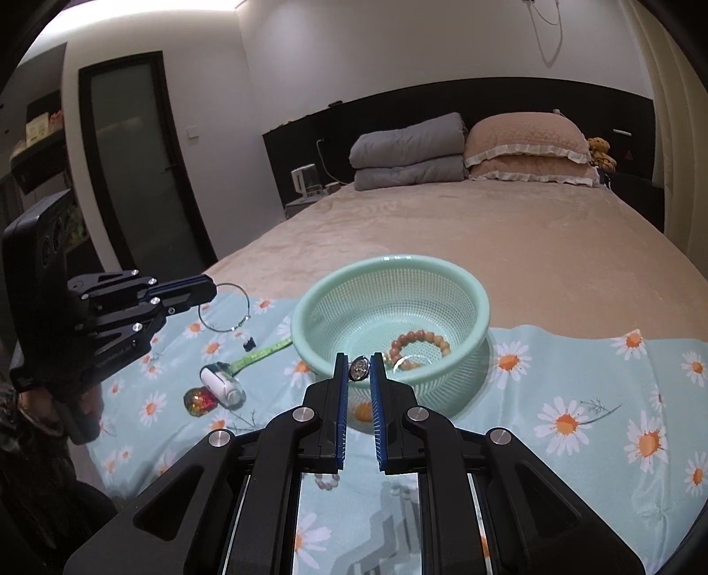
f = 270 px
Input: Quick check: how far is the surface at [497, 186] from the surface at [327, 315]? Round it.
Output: Approximately 98 cm.
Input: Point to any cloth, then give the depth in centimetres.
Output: [575, 376], 20 cm
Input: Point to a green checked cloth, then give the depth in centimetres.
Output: This photo doesn't show any green checked cloth.
